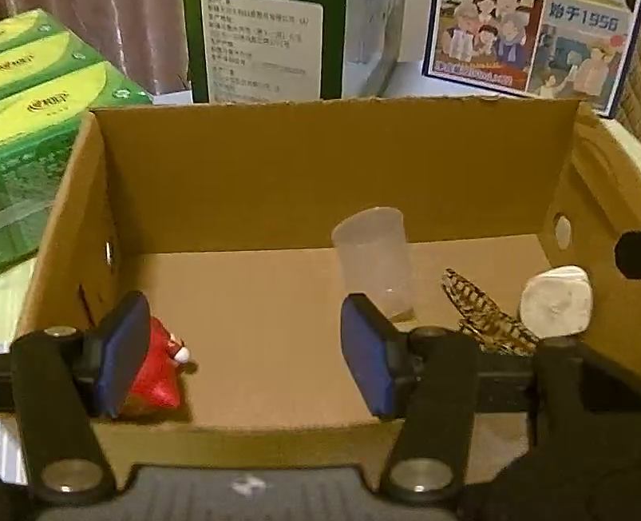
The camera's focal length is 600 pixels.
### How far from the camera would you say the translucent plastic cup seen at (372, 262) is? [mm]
406 mm

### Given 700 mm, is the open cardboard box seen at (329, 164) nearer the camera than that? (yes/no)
Yes

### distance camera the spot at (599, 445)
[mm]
68 mm

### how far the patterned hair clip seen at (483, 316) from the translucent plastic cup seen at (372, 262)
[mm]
88 mm

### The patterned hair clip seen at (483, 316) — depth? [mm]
406 mm

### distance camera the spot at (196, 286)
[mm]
414 mm

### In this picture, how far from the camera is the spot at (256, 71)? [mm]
422 mm

